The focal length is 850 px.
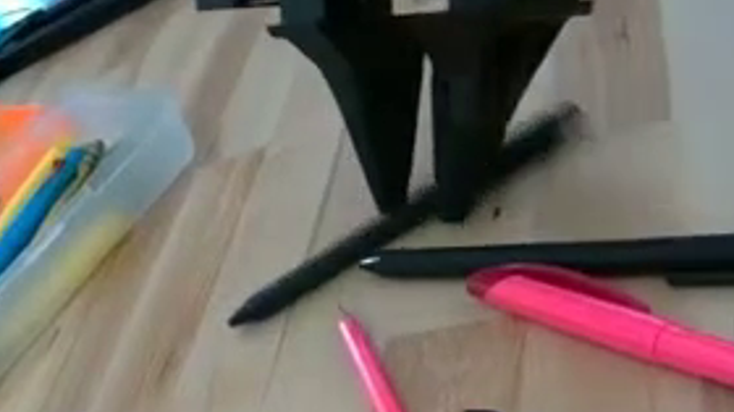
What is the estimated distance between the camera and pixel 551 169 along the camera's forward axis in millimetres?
307

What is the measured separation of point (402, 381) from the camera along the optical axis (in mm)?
263

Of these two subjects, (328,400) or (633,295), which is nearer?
(633,295)

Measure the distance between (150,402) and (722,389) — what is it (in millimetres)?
194

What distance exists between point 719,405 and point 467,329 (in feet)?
0.252

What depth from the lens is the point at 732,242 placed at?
0.237 meters

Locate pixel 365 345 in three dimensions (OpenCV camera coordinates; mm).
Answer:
(-1, 45, 279)

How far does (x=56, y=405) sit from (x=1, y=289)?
6.3 cm

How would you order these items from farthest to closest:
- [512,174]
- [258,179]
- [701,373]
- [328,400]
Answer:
[258,179], [512,174], [328,400], [701,373]

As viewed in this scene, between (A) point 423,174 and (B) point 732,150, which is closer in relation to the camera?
(B) point 732,150

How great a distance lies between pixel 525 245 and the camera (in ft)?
0.899

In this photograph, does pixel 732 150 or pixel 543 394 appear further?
pixel 732 150

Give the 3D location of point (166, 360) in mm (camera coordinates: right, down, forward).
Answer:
(-80, 61, 327)

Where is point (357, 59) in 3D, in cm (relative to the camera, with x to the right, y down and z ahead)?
(-0.5, -5.0, 30.4)

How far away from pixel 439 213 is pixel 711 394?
0.389 feet

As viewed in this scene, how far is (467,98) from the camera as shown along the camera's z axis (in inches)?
11.12

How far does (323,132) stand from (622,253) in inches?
7.23

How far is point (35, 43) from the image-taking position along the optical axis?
2.514ft

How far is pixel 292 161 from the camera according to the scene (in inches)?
15.73

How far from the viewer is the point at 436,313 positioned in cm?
27.9

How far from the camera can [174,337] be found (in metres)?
0.338

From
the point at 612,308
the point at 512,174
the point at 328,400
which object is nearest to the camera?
the point at 612,308

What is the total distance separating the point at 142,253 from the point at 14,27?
0.524 metres
